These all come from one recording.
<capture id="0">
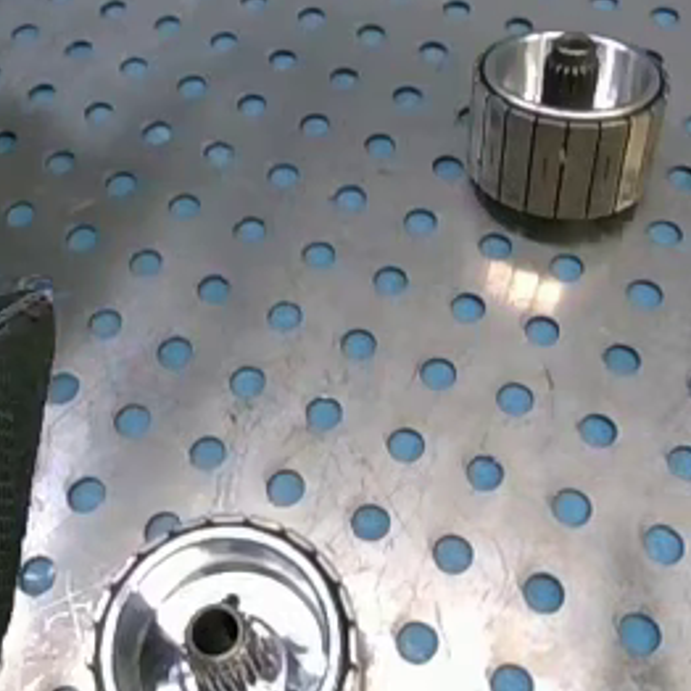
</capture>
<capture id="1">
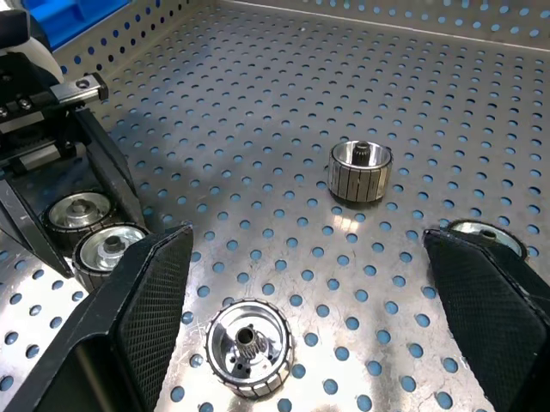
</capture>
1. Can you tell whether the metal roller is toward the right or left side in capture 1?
Right
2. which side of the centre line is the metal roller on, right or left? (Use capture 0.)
Right
